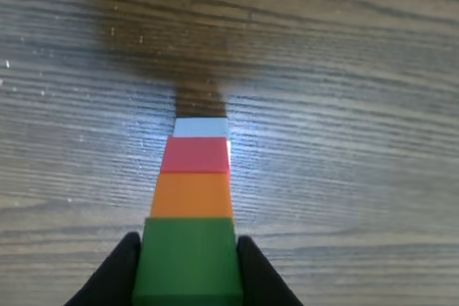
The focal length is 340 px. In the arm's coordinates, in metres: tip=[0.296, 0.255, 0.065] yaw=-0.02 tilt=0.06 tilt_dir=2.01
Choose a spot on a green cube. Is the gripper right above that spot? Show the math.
Green cube: pixel (187, 288)
Going straight down, the gripper lands at: (198, 140)
Offset right in the image: about -0.001 m
Offset up in the image: about 0.012 m, after correcting for the viewing angle (in raw pixels, the point is below the landing spot)
Image right, in the arm's axes = (cos(yaw), sin(yaw)) = (cos(-0.02), sin(-0.02)) = (1.000, -0.020)
Image up, in the arm's axes = (-sin(yaw), cos(yaw)) = (0.020, 1.000)
Move = offset right * image right + offset up * image up = -0.001 * (1.000, -0.020) + 0.012 * (0.020, 1.000) = (-0.001, 0.012) m
Goal = tip + move = (0.296, 0.255) + (-0.001, 0.012) = (0.295, 0.267) m
Distance to move = sqrt((-0.001)^2 + 0.012^2) = 0.012 m
Lined up (within 0.02 m)? 0.012 < 0.02, so yes
